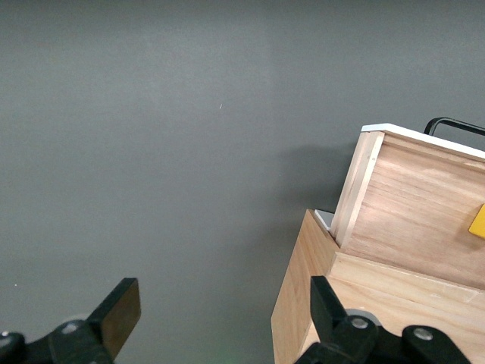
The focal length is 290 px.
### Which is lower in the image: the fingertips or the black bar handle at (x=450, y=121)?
The fingertips

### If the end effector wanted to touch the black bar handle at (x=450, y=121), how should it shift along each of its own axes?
295 mm to the right, then 129 mm up, then 251 mm forward

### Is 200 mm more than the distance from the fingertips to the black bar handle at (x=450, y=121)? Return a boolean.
False

